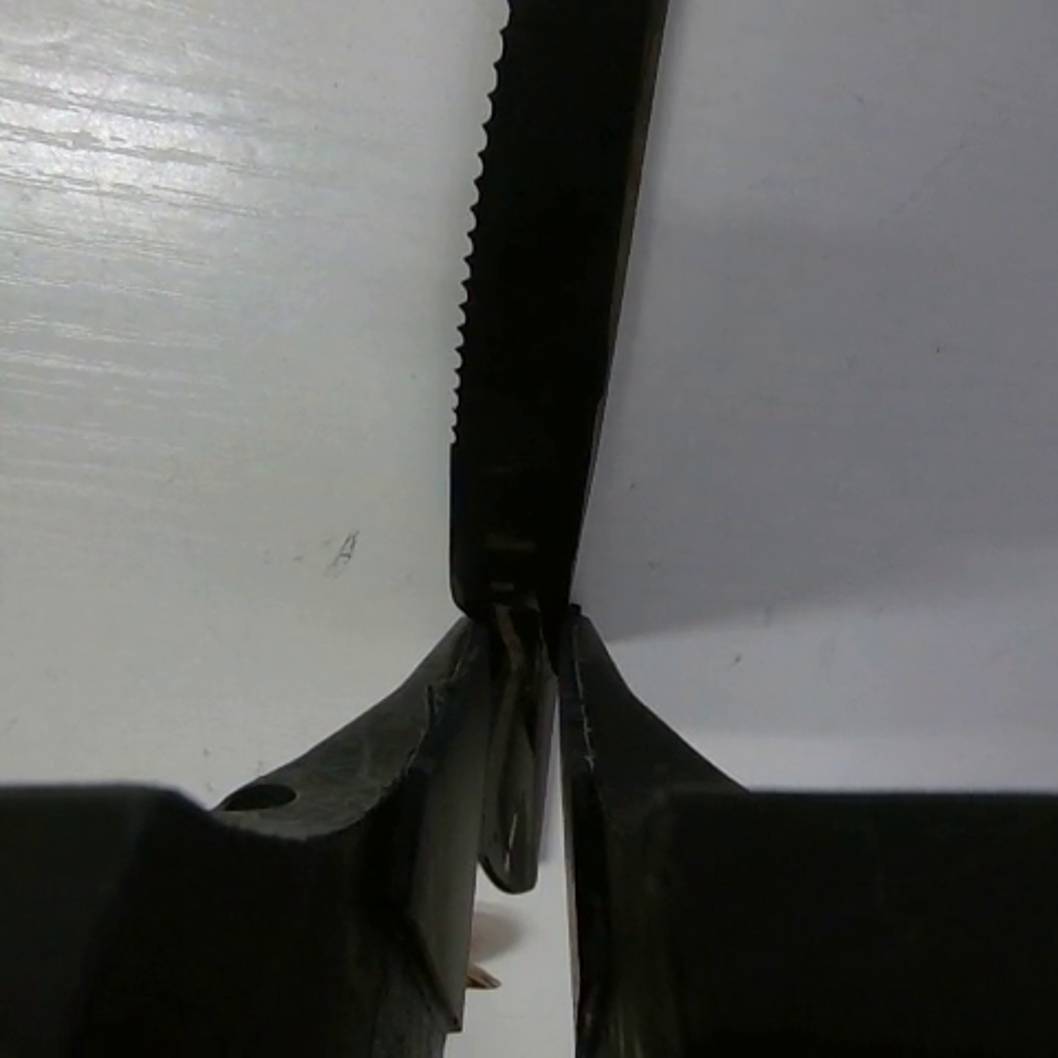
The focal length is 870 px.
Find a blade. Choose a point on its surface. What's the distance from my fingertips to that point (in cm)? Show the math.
Where the fingertips would meet: at (524, 631), depth ≈ 14.9 cm
Blade: at (560, 177), depth ≈ 9.2 cm
Forward = object depth − fingertip depth = 9.2 − 14.9 = -5.7 cm
Right of the fingertips ≈ 0.6 cm
Down from the fingertips ≈ -5.5 cm
Straight-line distance = √(forward² + right² + down²) = √((-5.7)² + 0.6² + (-5.5)²) = 7.9 cm
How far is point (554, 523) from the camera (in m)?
0.126
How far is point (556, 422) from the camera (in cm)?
11.3
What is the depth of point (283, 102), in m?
0.087
